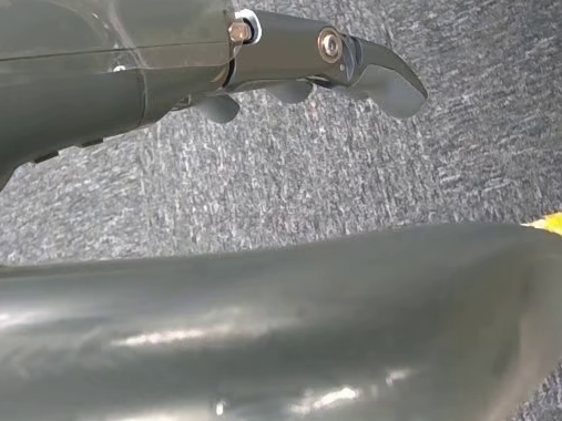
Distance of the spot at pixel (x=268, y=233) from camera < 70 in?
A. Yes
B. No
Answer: A
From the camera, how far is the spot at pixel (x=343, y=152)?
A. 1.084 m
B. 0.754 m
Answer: B
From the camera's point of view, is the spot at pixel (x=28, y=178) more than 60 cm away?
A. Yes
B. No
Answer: A
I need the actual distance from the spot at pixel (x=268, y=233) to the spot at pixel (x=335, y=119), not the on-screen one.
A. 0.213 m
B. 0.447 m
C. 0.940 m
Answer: A
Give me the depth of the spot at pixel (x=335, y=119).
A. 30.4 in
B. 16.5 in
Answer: A
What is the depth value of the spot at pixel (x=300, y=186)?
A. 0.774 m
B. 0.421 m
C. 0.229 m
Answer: A
